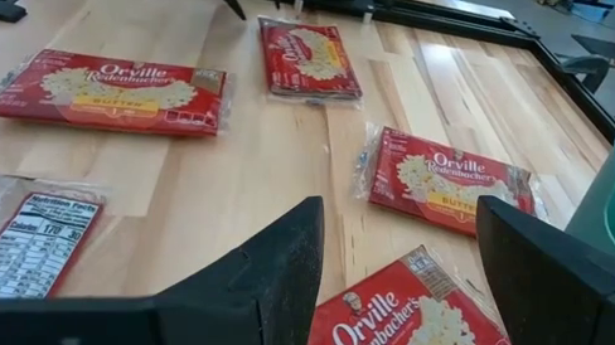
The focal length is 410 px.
Scanning this image left to right, as in English, would you reach the red popcorn bag at (73, 88) before or after the centre?
before
Should the operator aim the camera further right or left to push the red popcorn bag at (73, 88) out of the frame sooner?
right
